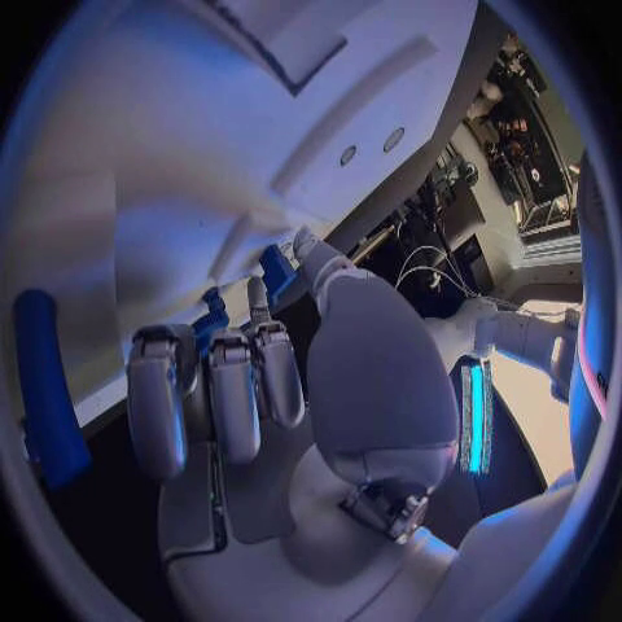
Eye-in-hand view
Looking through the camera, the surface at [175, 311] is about one hundred one millimetres away.
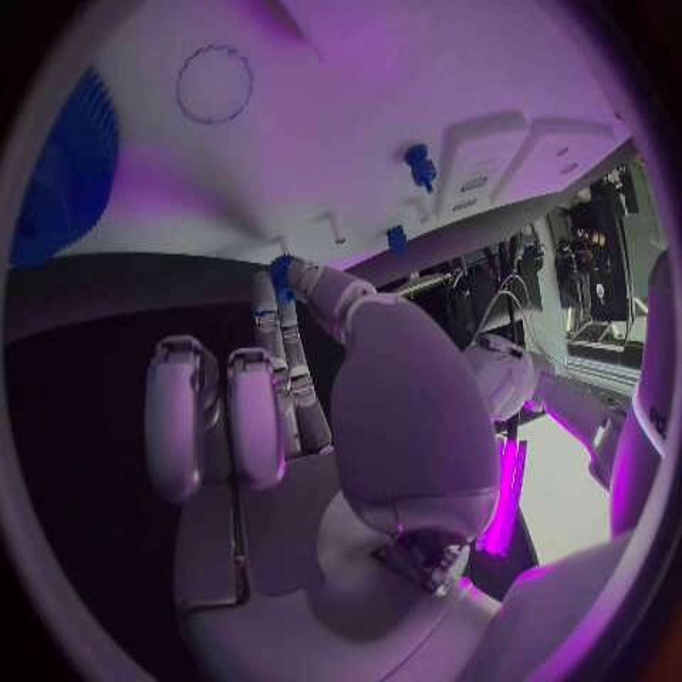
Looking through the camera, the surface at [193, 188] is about sixty-four millimetres away.
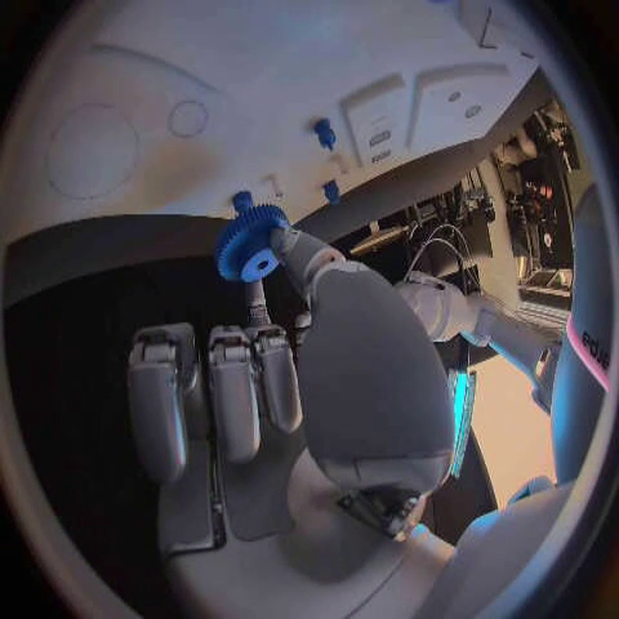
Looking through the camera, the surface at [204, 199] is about one hundred forty-six millimetres away.
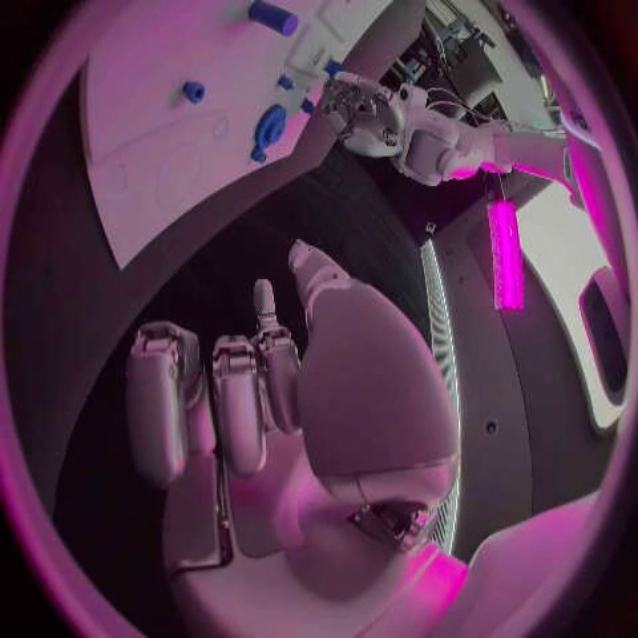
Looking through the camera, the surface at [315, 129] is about three hundred seventy-one millimetres away.
